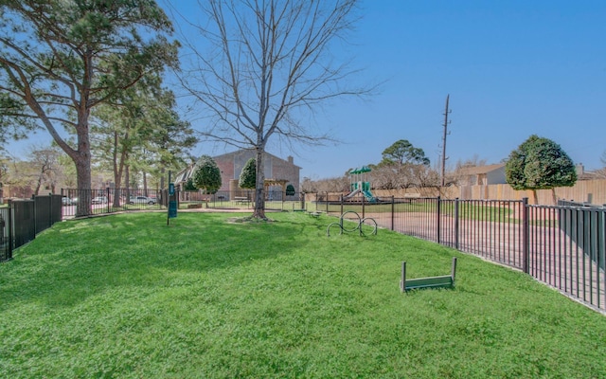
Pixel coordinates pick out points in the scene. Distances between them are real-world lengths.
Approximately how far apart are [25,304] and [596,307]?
23.3ft

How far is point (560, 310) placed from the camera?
3246mm

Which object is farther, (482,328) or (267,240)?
(267,240)

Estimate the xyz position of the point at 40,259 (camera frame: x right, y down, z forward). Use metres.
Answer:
(-5.14, 1.36, 5.20)

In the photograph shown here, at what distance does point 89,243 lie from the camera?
20.6 ft

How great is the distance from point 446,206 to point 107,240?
8761 mm

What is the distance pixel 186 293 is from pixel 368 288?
2486mm

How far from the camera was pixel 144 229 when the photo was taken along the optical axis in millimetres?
8016

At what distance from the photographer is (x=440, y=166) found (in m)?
26.3

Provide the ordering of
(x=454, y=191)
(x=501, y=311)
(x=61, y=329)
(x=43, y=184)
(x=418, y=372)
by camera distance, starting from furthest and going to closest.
(x=43, y=184) > (x=454, y=191) > (x=501, y=311) > (x=61, y=329) > (x=418, y=372)

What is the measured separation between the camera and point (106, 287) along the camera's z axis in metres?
3.76

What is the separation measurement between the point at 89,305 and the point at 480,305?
15.6ft

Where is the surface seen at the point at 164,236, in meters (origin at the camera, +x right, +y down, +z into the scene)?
(-3.72, 1.26, 7.13)

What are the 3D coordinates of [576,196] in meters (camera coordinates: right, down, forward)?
(14.86, 0.39, 14.46)

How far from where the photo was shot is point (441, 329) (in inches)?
109

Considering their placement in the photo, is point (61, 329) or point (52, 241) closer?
point (61, 329)

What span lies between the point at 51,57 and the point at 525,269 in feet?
60.7

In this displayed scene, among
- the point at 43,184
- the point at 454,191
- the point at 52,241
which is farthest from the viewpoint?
the point at 43,184

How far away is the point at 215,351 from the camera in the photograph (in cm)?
236

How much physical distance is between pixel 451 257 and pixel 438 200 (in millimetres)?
2010

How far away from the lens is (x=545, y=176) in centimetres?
1162

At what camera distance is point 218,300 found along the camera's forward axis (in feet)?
11.0

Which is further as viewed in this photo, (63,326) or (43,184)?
(43,184)
